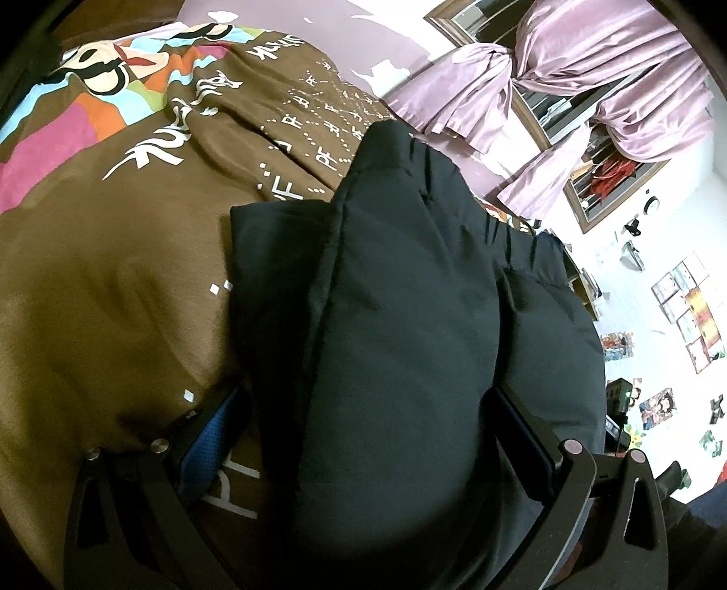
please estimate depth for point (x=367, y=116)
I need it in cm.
70.5 centimetres

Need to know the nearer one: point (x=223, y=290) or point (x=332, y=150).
Point (x=223, y=290)

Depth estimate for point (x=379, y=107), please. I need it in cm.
78.3 centimetres

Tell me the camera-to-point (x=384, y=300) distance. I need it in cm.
9.2 centimetres

